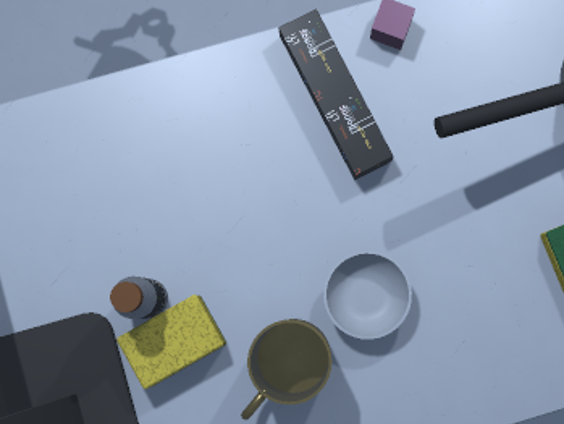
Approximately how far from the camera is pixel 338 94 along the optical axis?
3.092 feet

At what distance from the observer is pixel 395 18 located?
37.22 inches

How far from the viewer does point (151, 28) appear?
1806mm

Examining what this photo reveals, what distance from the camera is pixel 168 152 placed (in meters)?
0.979

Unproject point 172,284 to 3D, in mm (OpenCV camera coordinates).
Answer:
(-122, 81, 962)

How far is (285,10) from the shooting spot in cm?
179.6

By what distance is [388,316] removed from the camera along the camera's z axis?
3.068 feet

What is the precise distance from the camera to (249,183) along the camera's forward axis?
971 millimetres

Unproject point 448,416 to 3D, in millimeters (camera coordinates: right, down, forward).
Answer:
(185, 228, 929)

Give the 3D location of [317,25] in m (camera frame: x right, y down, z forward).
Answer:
(0.040, -0.206, 0.953)

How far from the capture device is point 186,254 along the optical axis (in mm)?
965

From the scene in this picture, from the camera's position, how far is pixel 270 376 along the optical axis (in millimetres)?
941
